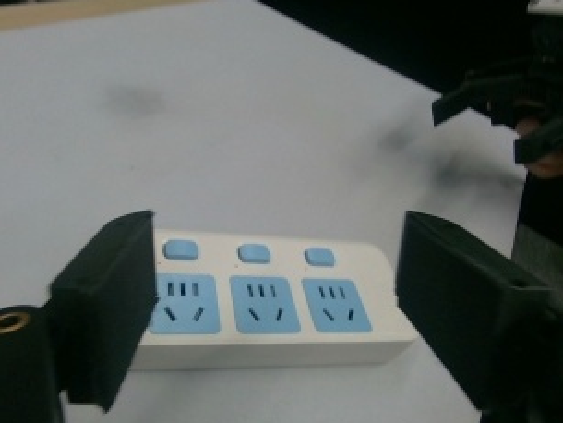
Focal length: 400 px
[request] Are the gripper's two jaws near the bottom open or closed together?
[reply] Open
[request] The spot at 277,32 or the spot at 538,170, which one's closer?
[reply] the spot at 538,170
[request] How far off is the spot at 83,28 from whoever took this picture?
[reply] 16.4 inches
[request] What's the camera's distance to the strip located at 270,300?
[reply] 8.4 inches
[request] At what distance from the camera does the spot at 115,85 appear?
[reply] 14.2 inches
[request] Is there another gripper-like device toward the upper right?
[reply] Yes, a dark gripper-like device is visible at the upper right.
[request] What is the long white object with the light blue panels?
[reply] A power strip
